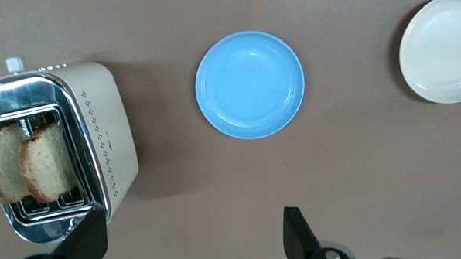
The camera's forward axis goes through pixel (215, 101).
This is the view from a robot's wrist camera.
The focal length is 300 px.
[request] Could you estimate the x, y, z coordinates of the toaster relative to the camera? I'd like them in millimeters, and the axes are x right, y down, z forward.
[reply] [-188, -7, 405]
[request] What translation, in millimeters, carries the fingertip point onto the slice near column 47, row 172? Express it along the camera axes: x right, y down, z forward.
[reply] [-215, 33, 235]
